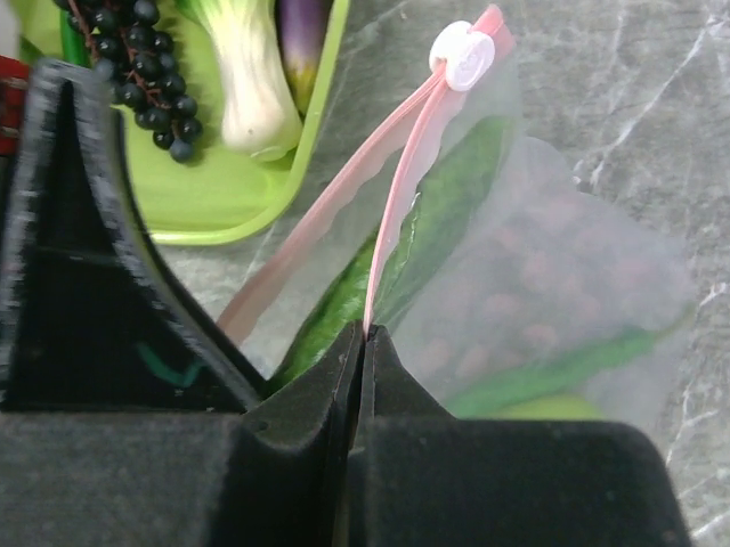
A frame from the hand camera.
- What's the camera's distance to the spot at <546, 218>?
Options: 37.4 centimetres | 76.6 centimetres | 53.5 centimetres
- 37.4 centimetres
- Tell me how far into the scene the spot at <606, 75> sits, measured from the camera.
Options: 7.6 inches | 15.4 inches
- 15.4 inches
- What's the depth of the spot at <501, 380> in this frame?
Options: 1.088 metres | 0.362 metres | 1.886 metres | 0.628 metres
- 0.362 metres
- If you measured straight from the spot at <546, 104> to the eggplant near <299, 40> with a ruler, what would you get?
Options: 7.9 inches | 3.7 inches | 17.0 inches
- 7.9 inches
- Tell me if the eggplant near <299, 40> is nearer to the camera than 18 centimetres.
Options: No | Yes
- No
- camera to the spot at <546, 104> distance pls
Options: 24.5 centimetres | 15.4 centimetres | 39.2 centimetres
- 39.2 centimetres
